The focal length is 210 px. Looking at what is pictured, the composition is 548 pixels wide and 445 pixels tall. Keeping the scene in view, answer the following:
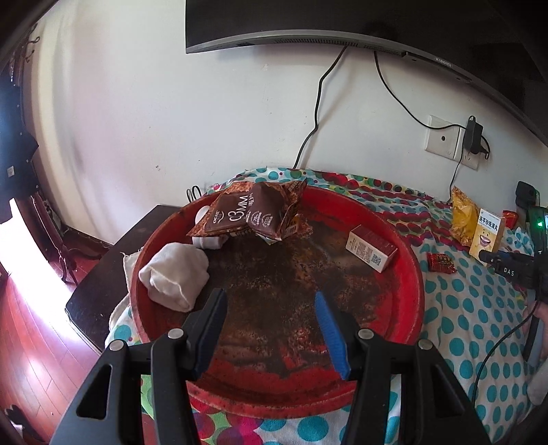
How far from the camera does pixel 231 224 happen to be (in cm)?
21.0

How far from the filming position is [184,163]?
1.816ft

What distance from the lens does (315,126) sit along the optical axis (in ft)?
1.322

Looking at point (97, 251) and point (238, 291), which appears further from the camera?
point (97, 251)

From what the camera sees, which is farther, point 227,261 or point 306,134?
point 306,134

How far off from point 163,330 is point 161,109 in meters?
0.573

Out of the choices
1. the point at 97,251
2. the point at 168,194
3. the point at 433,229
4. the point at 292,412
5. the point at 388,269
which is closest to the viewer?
the point at 292,412

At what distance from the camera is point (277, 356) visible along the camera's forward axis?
0.165m

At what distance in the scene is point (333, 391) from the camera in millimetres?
135

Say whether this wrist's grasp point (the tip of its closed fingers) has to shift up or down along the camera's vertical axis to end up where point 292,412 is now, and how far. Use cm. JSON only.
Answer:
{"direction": "down", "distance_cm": 7.7}

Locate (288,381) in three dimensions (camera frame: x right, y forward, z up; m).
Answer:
(0.015, 0.146, -0.121)

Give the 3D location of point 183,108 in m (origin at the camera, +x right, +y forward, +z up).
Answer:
(-0.232, 0.448, 0.339)

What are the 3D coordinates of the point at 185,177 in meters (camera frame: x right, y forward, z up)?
(-0.259, 0.584, 0.179)

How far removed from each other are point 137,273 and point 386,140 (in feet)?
1.635

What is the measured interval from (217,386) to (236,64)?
556 mm

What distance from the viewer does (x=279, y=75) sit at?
13.84 inches

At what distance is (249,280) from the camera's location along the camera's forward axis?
0.236 meters

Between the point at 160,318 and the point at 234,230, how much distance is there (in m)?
0.123

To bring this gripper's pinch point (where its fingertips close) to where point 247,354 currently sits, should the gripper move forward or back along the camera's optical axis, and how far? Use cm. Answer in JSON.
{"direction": "forward", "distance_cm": 3.5}

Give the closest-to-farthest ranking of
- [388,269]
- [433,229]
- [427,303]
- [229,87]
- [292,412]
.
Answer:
[292,412] < [427,303] < [388,269] < [433,229] < [229,87]

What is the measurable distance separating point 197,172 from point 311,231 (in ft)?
1.358

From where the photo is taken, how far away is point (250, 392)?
13.7cm

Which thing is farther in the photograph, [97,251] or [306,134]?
[97,251]

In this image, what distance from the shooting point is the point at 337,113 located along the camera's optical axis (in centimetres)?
37.3

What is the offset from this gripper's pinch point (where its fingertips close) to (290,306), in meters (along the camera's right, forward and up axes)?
(0.021, 0.077, -0.037)

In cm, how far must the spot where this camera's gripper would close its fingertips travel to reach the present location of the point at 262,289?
9.8

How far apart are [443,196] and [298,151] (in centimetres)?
39.0
